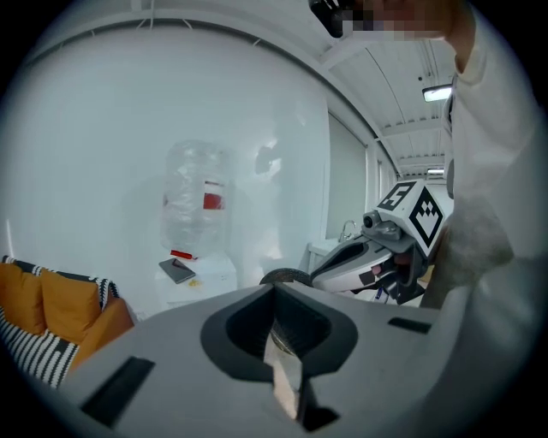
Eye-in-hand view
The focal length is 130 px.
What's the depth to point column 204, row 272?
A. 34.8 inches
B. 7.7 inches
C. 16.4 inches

C.

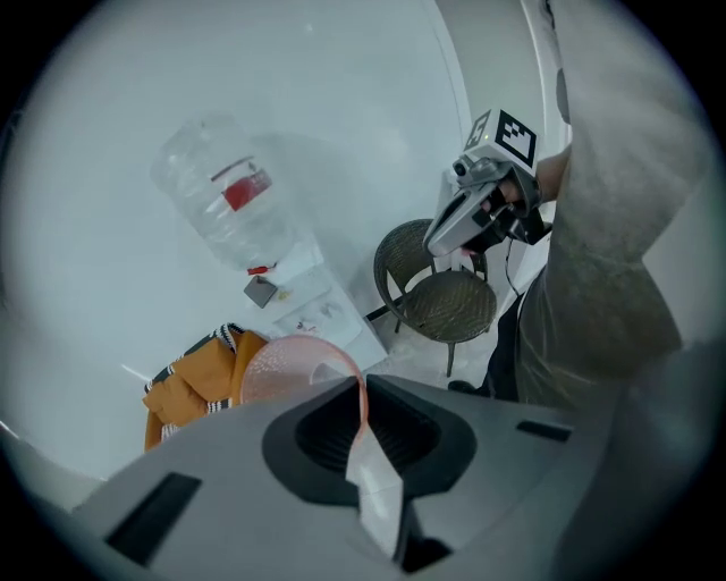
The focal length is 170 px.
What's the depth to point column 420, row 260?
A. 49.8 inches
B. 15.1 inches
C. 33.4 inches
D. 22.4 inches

C.

